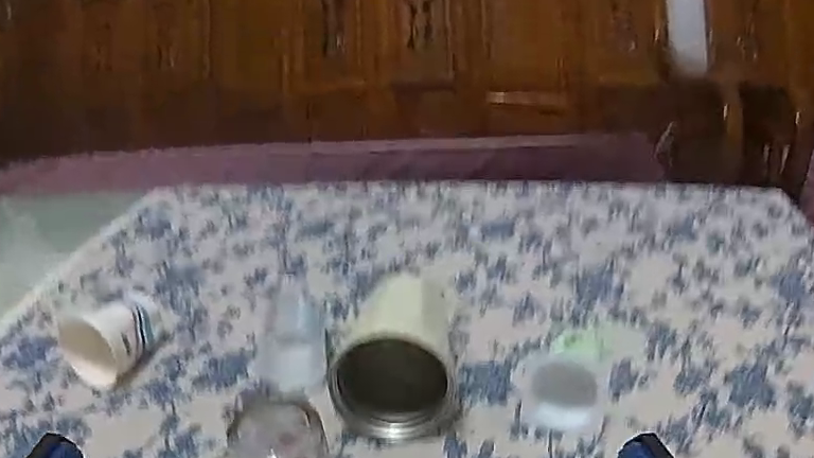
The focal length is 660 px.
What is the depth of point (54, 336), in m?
0.659
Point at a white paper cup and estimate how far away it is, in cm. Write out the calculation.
Position in the image: (102, 342)
Opposite edges: (104, 305), (128, 372)
Apparent size = √((128 - 104)² + (372 - 305)²) = 71 px
Real size ≈ 6.5 cm
Depth = focal length · real size / apparent size = 660 · 6.5 / 71 = 60.4 cm
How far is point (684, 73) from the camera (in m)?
1.052
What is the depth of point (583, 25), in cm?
139.6
